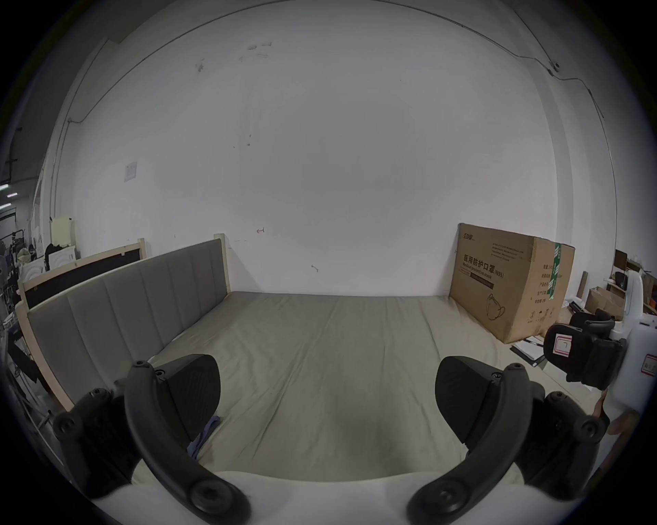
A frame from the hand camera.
Question: Is it the case that pixel column 259, row 323 lies farther from the camera than pixel column 459, row 246?
Answer: nope

Question: What is the depth value of pixel column 465, row 258?
Answer: roughly 102.1cm

Question: Tell which is farther away: pixel column 311, row 204 or pixel column 205, row 254.
Answer: pixel column 311, row 204

Question: Compute the depth of pixel column 248, row 281 in camera coordinates.
Answer: roughly 120.9cm

Question: What distance separates pixel column 356, row 285 from the camera?
Answer: roughly 119.1cm

Question: From pixel column 465, row 258, how far is pixel column 356, row 285?
Answer: roughly 71.9cm

Question: Quick check: how far is pixel column 259, row 323 from pixel column 205, row 254?
Answer: roughly 48.3cm

